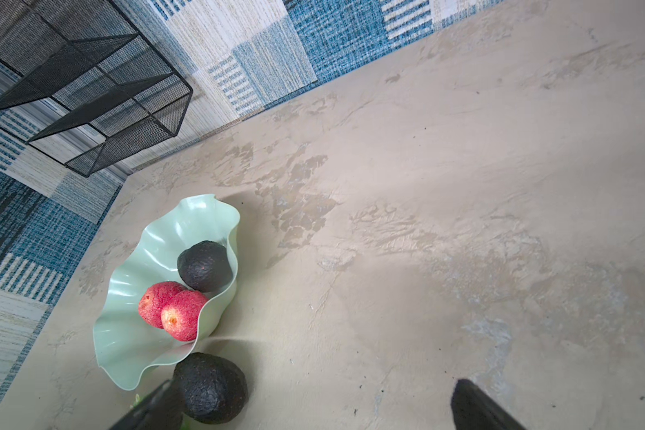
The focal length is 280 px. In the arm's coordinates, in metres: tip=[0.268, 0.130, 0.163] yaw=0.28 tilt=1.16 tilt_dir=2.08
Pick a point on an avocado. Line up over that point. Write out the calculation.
Avocado: at (212, 378)
Where the gripper would land: (411, 429)
Error right in the picture ≈ -0.157 m
Error up in the picture ≈ 0.039 m
Picture right, in the arm's axes = (cos(yaw), sin(yaw)) = (cos(0.28), sin(0.28)) = (0.961, 0.276)
Picture up, in the arm's axes = (-sin(yaw), cos(yaw)) = (-0.276, 0.961)
Move = error right × picture right + error up × picture up = -0.157 × (0.961, 0.276) + 0.039 × (-0.276, 0.961) = (-0.162, -0.006) m
Target = tip + move = (0.268, 0.130) + (-0.162, -0.006) = (0.106, 0.124) m
Length of the move = √((-0.162)² + (-0.006)²) = 0.162 m
Already lined up (within 0.02 m)? 0.162 ≥ 0.02, so no
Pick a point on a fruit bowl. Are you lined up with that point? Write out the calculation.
Fruit bowl: at (132, 346)
Where the gripper would land: (411, 429)
Error right in the picture ≈ -0.312 m
Error up in the picture ≈ 0.092 m
Picture right, in the arm's axes = (cos(yaw), sin(yaw)) = (cos(0.28), sin(0.28)) = (0.961, 0.276)
Picture up, in the arm's axes = (-sin(yaw), cos(yaw)) = (-0.276, 0.961)
Move = error right × picture right + error up × picture up = -0.312 × (0.961, 0.276) + 0.092 × (-0.276, 0.961) = (-0.325, 0.002) m
Target = tip + move = (0.268, 0.130) + (-0.325, 0.002) = (-0.057, 0.132) m
Length of the move = √((-0.325)² + 0.002²) = 0.325 m
Lined up (within 0.02 m)? 0.325 ≥ 0.02, so no
